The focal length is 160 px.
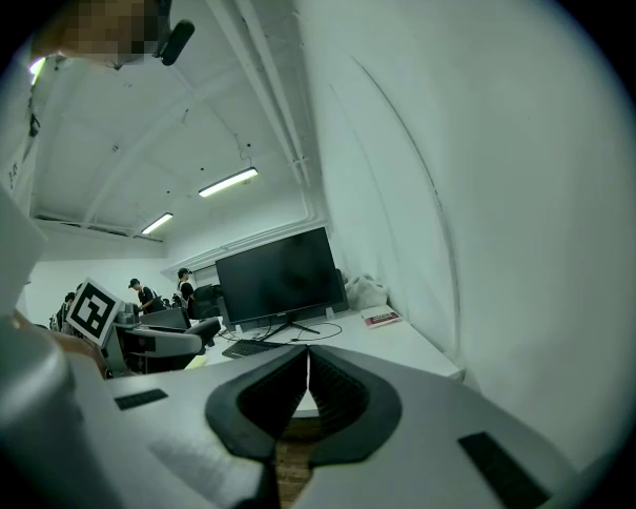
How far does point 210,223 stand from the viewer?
3233mm

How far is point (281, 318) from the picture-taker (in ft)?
2.624

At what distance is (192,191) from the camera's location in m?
2.792

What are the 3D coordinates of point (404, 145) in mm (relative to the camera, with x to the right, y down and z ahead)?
(223, -282, 342)

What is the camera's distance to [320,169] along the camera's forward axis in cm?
300.8

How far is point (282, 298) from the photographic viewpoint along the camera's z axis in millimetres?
707

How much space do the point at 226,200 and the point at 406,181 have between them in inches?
146.88

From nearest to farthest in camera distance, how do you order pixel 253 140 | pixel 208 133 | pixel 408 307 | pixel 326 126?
pixel 408 307 < pixel 326 126 < pixel 208 133 < pixel 253 140

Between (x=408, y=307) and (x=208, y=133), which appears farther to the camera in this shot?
(x=208, y=133)

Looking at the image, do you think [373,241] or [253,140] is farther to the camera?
[253,140]

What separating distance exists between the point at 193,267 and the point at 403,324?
4.616 meters

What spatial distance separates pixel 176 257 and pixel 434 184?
4.963 meters

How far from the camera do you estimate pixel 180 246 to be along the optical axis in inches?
128.66

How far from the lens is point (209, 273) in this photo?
3.590 m

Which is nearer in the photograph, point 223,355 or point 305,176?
point 223,355

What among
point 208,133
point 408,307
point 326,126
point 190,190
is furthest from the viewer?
point 190,190

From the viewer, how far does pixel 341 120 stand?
772 millimetres

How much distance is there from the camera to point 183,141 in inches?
69.23

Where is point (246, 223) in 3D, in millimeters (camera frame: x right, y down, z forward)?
(-1550, -689, 3251)

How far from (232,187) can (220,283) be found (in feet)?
10.581

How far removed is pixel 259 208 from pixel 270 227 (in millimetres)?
491

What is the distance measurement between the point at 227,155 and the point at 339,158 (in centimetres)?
232.5

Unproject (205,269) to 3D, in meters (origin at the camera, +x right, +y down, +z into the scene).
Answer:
(-2.921, 0.369, 3.576)
